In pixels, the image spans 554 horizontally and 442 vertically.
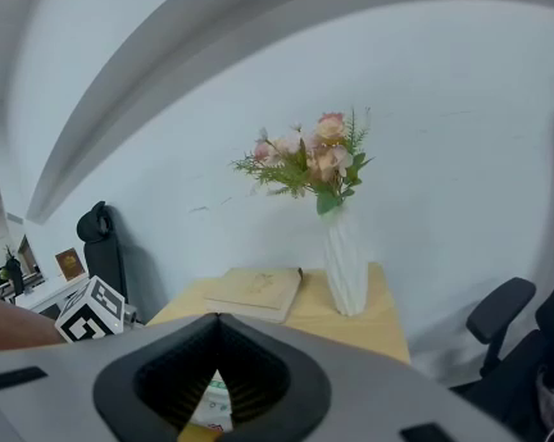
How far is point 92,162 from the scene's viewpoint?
0.63 metres

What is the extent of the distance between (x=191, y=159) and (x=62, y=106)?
0.62 metres

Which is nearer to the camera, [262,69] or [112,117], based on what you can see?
[262,69]

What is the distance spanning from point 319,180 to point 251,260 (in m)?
0.38

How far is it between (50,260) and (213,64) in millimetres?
2746

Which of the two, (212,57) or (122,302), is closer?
(122,302)

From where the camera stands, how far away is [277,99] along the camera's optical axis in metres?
0.43

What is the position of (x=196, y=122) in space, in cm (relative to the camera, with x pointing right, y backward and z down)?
(-21.7, -48.6, -28.8)

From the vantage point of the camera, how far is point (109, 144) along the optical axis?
1.896 feet

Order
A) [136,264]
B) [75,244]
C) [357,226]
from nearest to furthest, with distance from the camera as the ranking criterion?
[357,226]
[136,264]
[75,244]

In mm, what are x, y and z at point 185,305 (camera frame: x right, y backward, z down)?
(-262, -502, 257)

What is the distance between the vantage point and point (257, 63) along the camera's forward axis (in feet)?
1.34

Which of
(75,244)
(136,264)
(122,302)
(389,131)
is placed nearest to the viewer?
(122,302)

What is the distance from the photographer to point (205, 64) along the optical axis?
0.43 m

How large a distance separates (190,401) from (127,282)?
109.5 centimetres

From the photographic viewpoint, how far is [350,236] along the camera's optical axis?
1.011 feet

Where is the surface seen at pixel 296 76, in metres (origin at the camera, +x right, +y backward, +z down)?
(0.063, -0.405, -0.336)

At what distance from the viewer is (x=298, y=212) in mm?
508

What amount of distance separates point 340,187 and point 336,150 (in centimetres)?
5.1

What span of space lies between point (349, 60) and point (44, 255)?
3.35 metres

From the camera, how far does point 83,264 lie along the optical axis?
970 mm

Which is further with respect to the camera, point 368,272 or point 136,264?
point 136,264

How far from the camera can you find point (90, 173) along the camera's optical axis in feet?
2.16
